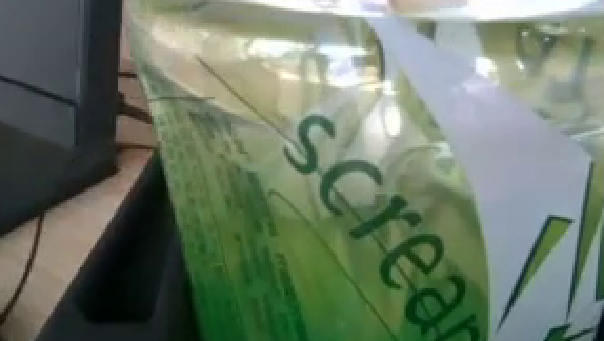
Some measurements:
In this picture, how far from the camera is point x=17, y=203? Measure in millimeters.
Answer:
355
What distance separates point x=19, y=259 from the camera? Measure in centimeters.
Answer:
32.9
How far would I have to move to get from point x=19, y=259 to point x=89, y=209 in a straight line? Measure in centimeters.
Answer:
4.5
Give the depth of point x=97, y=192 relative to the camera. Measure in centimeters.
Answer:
37.4
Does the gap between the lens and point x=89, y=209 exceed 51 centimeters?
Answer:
Nope
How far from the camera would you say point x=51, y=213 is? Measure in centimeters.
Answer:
35.9
